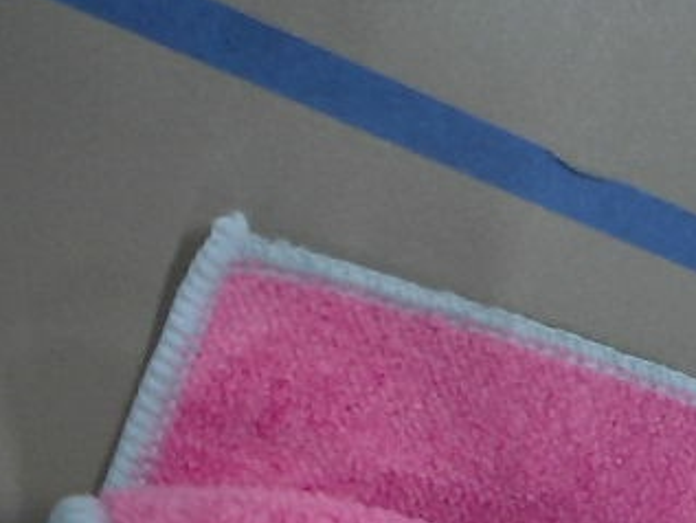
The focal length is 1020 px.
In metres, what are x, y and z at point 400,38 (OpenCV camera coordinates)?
(0.009, -0.038, 0.175)

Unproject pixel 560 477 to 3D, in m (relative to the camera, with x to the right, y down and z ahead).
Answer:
(0.039, 0.040, 0.188)

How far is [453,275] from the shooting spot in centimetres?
18.2

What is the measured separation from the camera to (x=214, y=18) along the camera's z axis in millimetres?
165

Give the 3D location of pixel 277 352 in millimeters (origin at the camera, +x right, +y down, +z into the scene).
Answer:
(-12, 15, 171)

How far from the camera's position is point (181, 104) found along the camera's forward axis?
0.165 m

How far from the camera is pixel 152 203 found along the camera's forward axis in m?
0.165

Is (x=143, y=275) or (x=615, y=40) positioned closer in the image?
(x=143, y=275)

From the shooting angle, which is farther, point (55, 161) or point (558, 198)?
point (558, 198)

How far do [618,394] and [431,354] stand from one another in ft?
0.125

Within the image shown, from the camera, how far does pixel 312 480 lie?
173 millimetres

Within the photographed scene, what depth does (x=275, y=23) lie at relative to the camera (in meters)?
0.168

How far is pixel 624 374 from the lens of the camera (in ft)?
0.627

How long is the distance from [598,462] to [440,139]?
0.067 m

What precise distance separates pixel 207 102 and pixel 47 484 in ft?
0.219

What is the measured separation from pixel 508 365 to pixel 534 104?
0.047 m

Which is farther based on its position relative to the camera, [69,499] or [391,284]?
[391,284]

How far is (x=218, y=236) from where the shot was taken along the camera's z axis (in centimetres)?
16.5

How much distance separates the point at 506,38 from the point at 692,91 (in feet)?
0.130

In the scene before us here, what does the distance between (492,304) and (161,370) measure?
0.060m

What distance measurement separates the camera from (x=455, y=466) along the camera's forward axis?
0.180 meters
